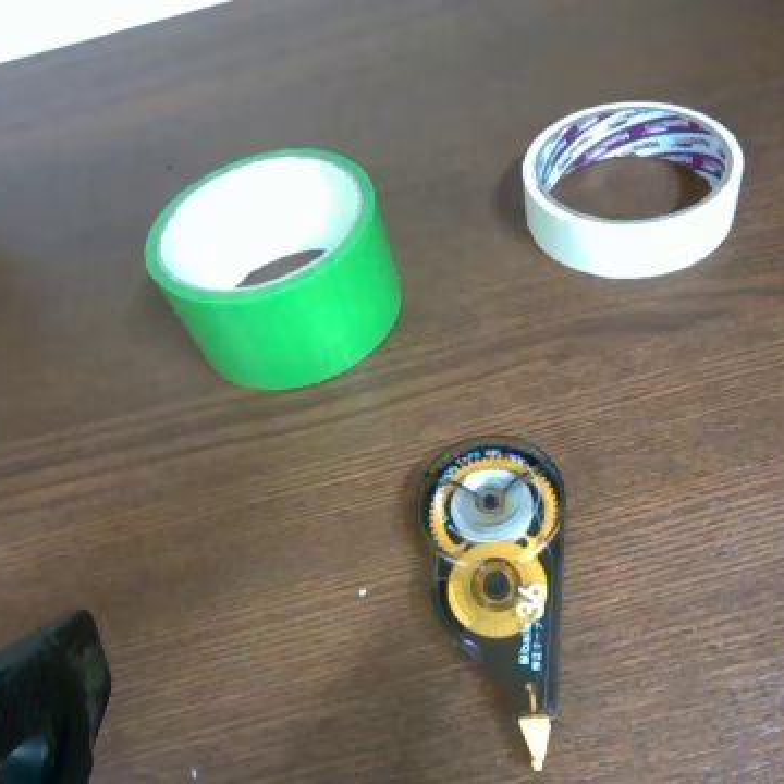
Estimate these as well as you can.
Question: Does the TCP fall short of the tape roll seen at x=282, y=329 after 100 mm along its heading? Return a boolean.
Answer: true

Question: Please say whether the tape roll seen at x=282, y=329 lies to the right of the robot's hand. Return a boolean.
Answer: false

